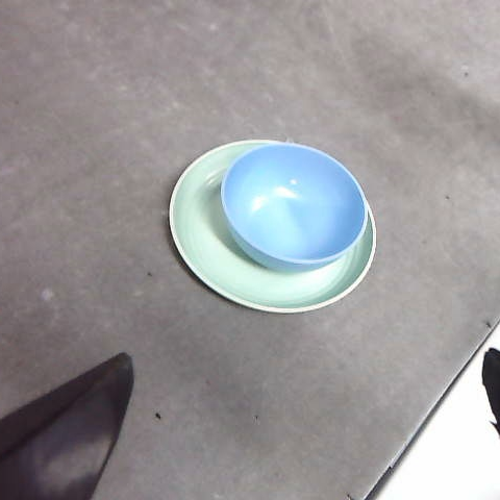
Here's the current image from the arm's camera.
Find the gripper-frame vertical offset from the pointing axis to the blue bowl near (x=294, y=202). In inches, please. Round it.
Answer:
The up/down move of the end effector in its own frame that lines it up with the blue bowl near (x=294, y=202) is 2 inches down.
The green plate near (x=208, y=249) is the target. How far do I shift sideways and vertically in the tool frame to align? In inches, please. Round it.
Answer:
Go 4 inches to the left and 3 inches down.
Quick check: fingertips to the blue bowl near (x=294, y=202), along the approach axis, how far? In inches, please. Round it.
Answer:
Approx. 14 inches.
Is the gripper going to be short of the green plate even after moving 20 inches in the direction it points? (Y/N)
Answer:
N
